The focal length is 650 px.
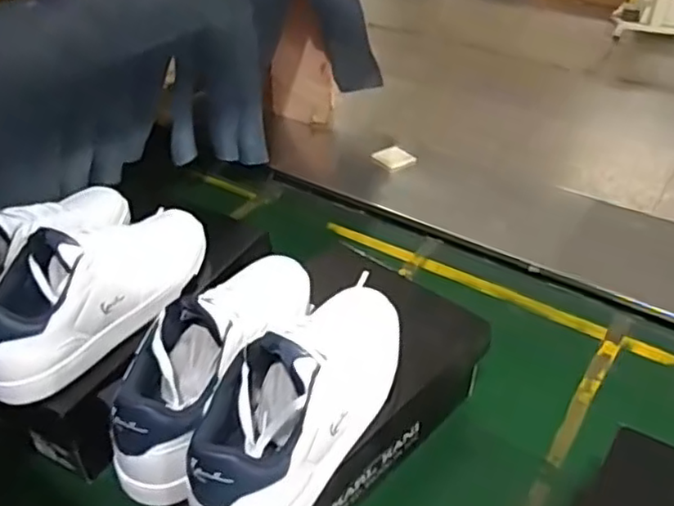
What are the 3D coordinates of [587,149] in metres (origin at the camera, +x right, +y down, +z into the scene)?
(1.019, -0.422, 2.606)

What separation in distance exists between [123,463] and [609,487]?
40.9 cm

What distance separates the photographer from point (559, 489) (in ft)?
2.228

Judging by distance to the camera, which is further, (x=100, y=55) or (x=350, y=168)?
(x=350, y=168)

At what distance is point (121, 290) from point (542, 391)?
498mm

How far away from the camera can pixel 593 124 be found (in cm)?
273.0

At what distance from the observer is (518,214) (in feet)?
3.582

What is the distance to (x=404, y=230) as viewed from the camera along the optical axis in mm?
1045

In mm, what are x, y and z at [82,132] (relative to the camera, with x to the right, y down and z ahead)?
(-335, -160, 860)

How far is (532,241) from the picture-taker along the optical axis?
1.076 metres

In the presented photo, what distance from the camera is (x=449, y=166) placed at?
1.153m

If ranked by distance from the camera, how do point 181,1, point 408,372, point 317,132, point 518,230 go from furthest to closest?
point 317,132, point 518,230, point 181,1, point 408,372

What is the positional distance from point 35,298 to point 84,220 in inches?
4.96

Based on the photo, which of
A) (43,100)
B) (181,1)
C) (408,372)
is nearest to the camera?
(408,372)

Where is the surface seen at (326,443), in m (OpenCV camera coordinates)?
(-0.008, 0.156, 0.532)

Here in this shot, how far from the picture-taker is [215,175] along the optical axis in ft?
3.784

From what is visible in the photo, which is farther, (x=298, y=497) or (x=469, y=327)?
(x=469, y=327)

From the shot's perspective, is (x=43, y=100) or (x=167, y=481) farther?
(x=43, y=100)

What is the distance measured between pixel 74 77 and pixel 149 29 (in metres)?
0.116

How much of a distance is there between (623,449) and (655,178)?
2.061 metres

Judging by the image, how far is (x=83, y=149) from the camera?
890 millimetres

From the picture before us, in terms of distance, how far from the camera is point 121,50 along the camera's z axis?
80.6 centimetres

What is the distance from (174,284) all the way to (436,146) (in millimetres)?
2001
